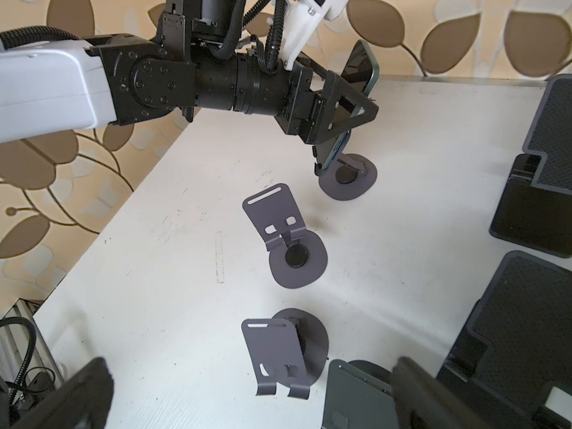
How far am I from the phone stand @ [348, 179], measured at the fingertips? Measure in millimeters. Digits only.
387
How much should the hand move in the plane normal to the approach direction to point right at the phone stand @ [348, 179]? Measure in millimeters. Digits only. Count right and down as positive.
(152, 71)
